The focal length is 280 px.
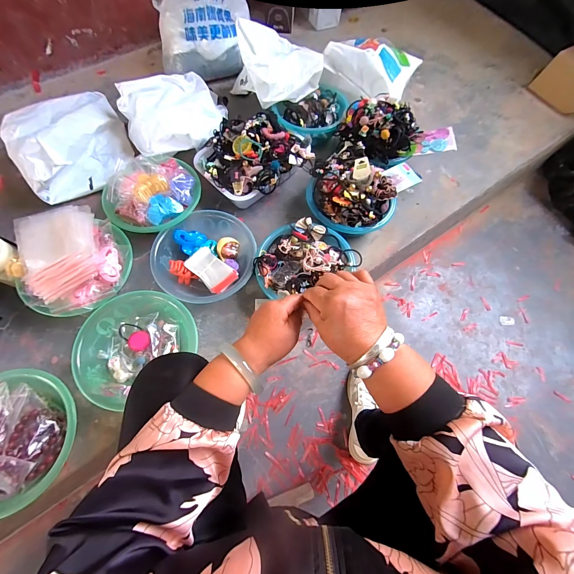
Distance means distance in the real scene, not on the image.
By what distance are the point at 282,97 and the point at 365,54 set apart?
0.272 meters

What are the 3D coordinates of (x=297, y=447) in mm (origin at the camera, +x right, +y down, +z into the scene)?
(27, 422, 725)

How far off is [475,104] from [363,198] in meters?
0.778

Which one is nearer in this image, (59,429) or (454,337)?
(59,429)

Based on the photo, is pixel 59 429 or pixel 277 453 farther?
pixel 277 453

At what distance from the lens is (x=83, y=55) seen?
0.978 meters

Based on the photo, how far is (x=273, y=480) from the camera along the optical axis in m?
0.687

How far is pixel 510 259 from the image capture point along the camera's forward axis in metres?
1.021

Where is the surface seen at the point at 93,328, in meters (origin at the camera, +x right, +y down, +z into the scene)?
(-0.413, 0.089, 0.580)

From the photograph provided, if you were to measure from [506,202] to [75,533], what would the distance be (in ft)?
4.786

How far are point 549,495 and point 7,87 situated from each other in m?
1.571

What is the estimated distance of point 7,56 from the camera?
88.2 cm

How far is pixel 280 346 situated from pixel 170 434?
142mm

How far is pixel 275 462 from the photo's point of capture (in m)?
0.706

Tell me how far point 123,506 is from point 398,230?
0.807 meters

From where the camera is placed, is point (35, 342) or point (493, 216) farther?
point (493, 216)

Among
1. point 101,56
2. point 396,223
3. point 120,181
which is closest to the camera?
point 120,181

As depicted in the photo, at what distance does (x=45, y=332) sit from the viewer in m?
0.621

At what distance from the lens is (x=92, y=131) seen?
756mm

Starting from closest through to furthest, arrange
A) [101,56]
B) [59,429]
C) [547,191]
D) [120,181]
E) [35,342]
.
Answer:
[59,429] → [35,342] → [120,181] → [101,56] → [547,191]

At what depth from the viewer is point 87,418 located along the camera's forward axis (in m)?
0.559

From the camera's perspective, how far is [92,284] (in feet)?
1.929

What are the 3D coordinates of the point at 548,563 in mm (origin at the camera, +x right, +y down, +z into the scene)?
(191, 203, 207)
